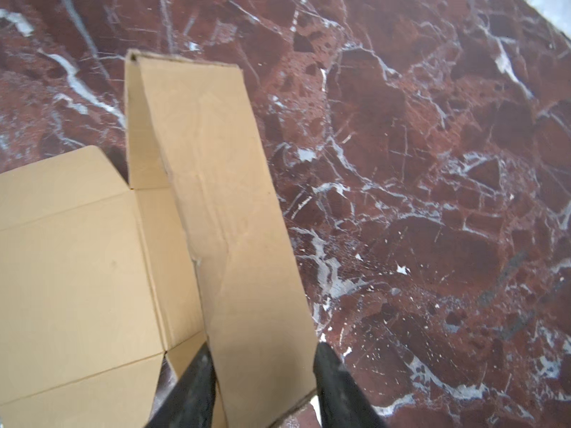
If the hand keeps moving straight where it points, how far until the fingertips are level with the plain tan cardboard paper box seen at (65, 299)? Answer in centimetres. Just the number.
10.3
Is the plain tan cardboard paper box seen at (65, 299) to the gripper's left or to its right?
left
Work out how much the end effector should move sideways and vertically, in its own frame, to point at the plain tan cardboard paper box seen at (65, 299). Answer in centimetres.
left 17.6, down 7.4
